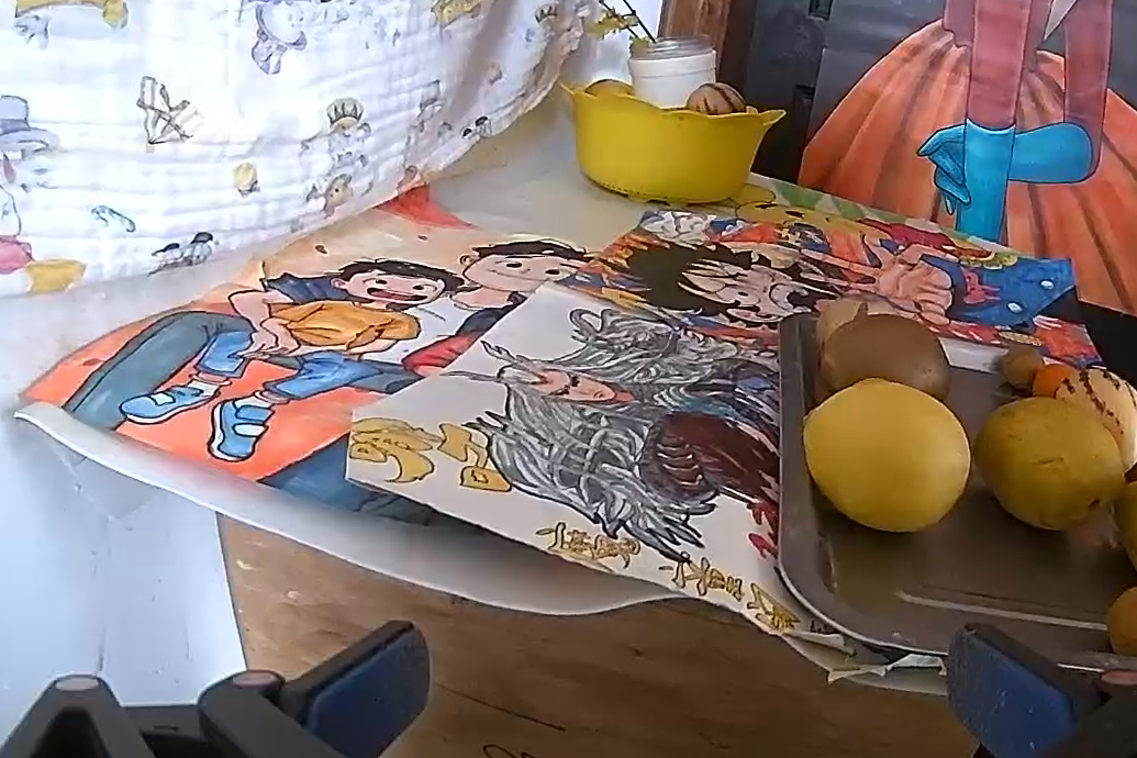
(1) If sunlight bounced off a mirror at the smooth round yellow fruit at x=885, y=449 and landed on the striped pale melon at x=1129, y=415, which way in the frame would the reflected light travel, left or right?
Solution: right
(2) Imagine arms parked at each side of the frame. Which arm, right or left, would need to stretch less to reach the striped pale melon?
Solution: right
